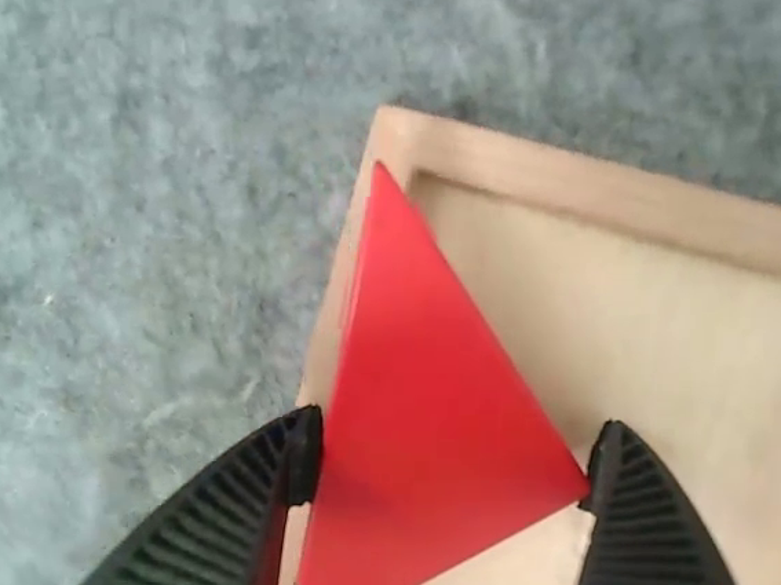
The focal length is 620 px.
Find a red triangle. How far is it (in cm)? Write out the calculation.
Position in the image: (426, 398)
Edge pixels: (330, 405), (568, 448)
Apparent size = √((568 - 330)² + (448 - 405)²) = 242 px
Real size ≈ 4.3 cm
Distance from the camera = focal length × real size / apparent size = 620 × 4.3 / 242 = 11.0 cm
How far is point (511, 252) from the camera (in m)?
0.120
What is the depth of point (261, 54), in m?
0.124
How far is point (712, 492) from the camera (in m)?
0.121
